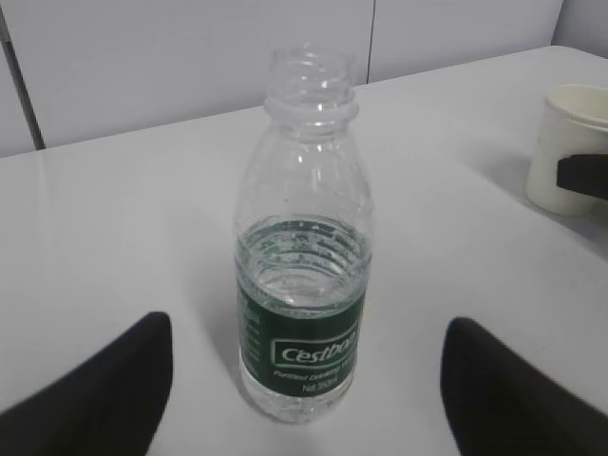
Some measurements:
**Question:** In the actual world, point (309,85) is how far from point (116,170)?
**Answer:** Estimated: 32.7 cm.

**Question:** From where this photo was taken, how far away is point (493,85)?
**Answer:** Close to 63.7 cm.

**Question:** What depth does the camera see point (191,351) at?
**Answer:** The camera is 26.9 cm from point (191,351).

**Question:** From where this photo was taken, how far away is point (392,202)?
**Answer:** Close to 39.8 cm.

